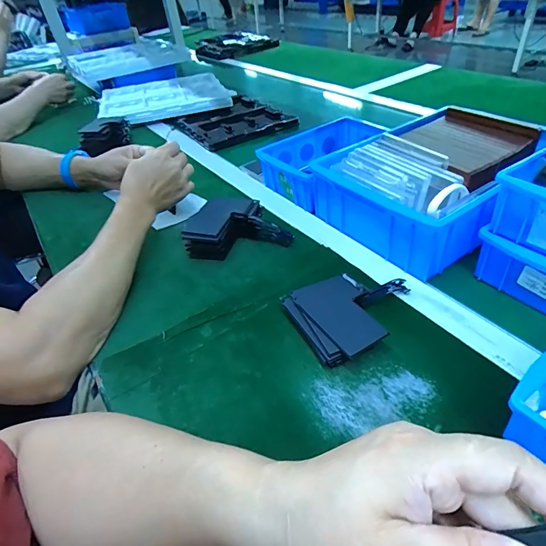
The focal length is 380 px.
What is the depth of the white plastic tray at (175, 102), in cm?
98.6
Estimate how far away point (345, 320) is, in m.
0.369
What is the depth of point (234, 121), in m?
0.857
